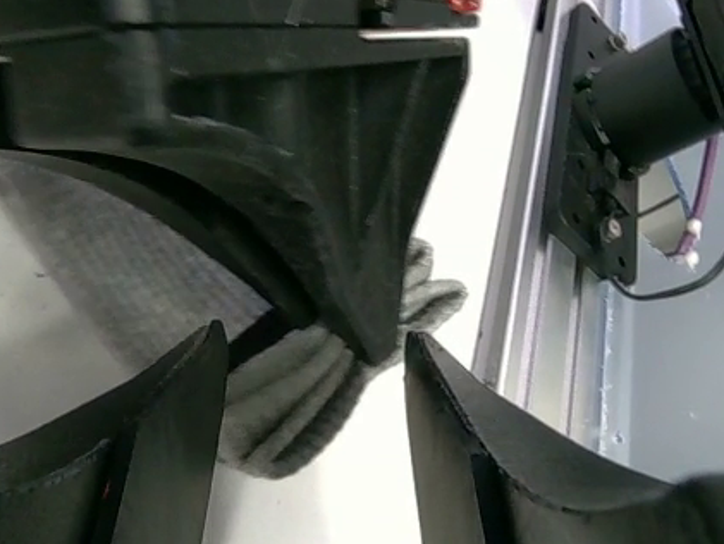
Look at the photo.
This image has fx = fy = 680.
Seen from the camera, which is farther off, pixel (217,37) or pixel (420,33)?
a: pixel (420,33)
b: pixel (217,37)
a
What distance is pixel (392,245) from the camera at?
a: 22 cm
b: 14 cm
b
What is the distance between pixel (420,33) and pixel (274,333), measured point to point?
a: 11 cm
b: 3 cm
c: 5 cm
a
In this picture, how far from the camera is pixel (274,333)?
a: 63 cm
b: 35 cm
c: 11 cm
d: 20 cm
d
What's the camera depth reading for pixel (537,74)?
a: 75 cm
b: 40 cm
b
